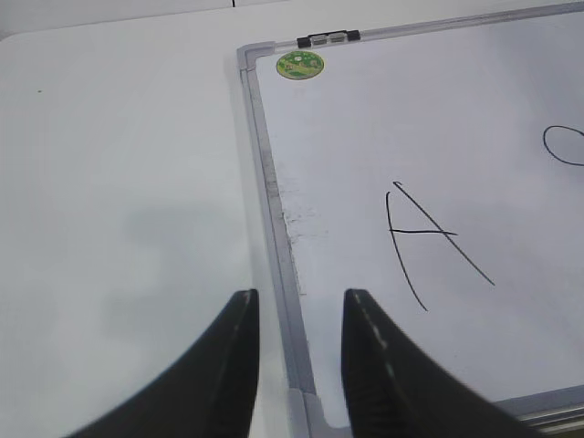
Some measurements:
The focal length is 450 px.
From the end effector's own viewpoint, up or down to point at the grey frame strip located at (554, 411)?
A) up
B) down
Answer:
B
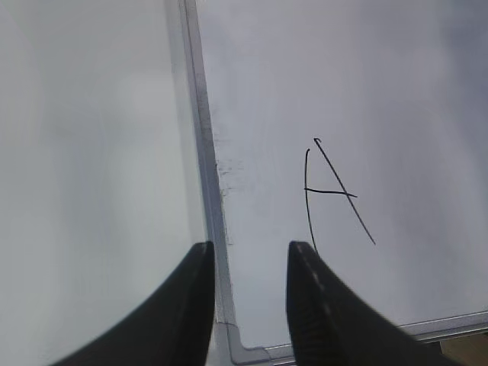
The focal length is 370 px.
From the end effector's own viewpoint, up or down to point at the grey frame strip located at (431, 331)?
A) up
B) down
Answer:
B
